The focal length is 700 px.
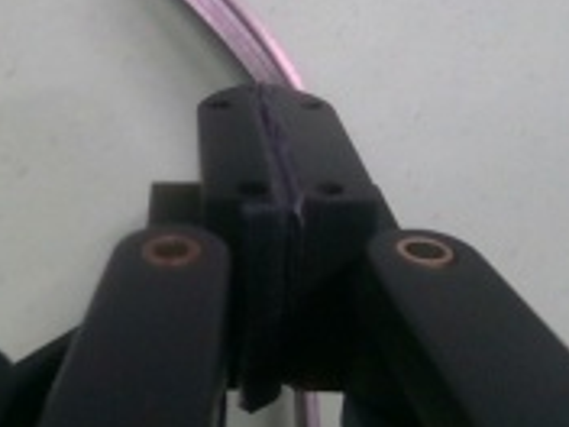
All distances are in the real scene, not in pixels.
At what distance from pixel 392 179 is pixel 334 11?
1.33 inches

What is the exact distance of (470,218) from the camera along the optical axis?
140mm

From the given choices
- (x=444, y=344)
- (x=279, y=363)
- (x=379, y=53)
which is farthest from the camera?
(x=379, y=53)

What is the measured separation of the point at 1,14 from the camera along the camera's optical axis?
117 mm

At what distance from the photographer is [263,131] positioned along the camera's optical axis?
9.8cm

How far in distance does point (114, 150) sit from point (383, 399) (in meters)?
0.066

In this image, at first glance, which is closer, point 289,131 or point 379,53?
point 289,131

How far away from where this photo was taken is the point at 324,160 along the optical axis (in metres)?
0.091

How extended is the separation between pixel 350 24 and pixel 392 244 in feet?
0.216

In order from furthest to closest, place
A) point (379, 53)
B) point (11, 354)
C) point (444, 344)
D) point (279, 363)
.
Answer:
point (379, 53) → point (11, 354) → point (279, 363) → point (444, 344)

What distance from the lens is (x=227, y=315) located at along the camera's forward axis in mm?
72

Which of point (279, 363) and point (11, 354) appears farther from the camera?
point (11, 354)

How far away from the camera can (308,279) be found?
8.6 cm

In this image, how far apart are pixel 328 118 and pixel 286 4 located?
40 mm

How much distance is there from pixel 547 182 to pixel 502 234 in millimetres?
15

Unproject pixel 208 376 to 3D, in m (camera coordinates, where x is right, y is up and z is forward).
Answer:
(-0.007, -0.014, 0.061)

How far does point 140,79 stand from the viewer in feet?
0.404

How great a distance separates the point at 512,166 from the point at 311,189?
72mm

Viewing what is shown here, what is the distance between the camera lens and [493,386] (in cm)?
6.3

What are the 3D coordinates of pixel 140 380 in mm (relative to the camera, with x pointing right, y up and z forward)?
(-13, -14, 60)

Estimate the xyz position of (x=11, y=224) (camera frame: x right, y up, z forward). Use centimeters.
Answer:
(-4.6, -0.2, 11.4)

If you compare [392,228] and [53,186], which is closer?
[392,228]

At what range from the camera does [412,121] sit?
138 millimetres
